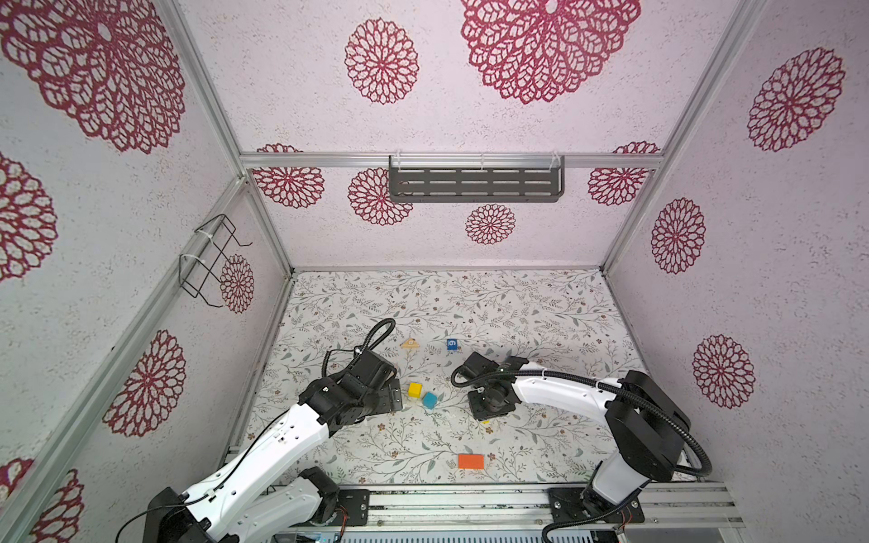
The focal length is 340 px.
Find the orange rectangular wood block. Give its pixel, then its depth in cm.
(465, 461), 82.0 cm
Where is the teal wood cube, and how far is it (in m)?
(429, 400), 0.924 m
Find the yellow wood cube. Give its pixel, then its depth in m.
(415, 389), 0.913 m
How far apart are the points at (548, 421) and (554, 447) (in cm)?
6.3
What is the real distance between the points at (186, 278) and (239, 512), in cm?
50.9
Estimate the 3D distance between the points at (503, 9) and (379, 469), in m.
1.064
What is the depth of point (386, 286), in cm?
119.1
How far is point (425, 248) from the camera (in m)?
1.222
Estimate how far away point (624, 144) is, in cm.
93.6
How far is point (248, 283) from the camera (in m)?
1.038
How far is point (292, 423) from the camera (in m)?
0.495
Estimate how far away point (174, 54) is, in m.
0.730
